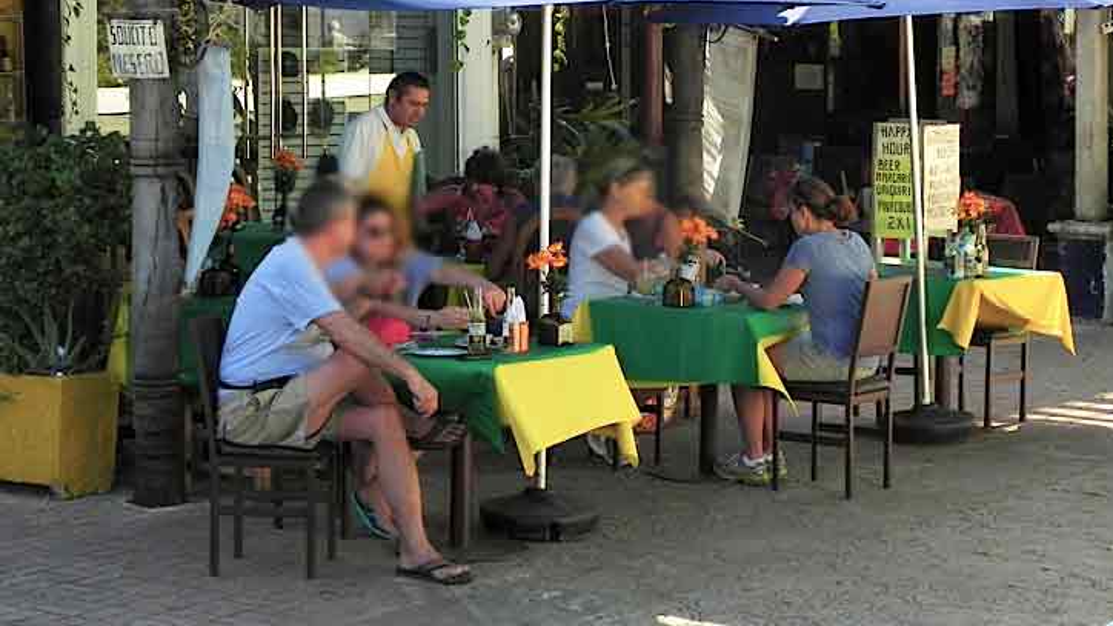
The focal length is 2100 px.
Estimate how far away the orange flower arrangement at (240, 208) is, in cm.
946.1
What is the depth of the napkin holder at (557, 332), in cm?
795.7
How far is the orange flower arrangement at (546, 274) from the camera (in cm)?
817.2
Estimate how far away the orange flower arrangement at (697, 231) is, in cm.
921.1
